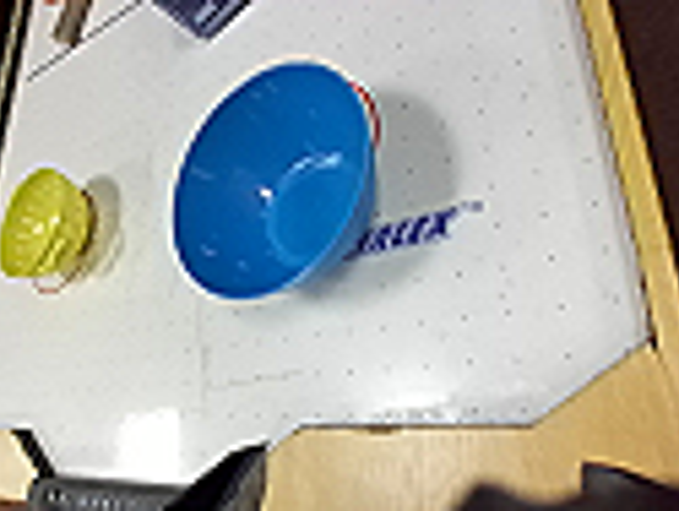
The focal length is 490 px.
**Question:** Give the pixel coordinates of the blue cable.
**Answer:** I don't see a blue cable.

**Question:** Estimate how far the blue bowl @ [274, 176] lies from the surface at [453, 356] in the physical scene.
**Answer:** It's about 18.8 centimeters.

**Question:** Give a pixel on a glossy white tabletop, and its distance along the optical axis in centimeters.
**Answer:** [491, 328], 26.3 centimeters

